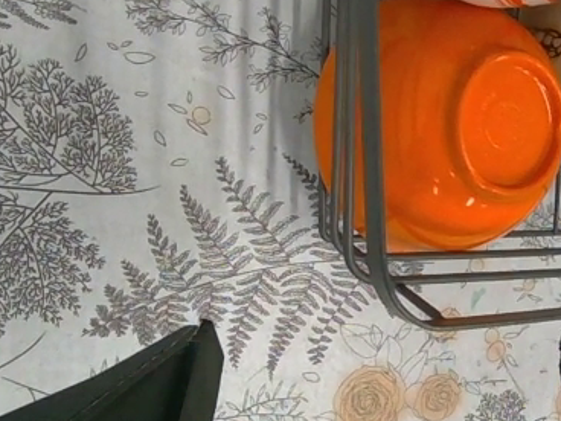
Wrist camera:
[request] How far is the surface at (x=497, y=176) from where the picture was taken?
[reply] about 24.4 centimeters
[request] What's the distance from my viewpoint to the surface at (x=398, y=202)?
[reply] about 25.1 centimeters
[request] How far back from the lens is the surface at (x=75, y=109)?
[reply] about 27.0 centimeters
[request] Which is closer: the surface at (x=554, y=270), the surface at (x=525, y=128)?
[reply] the surface at (x=525, y=128)
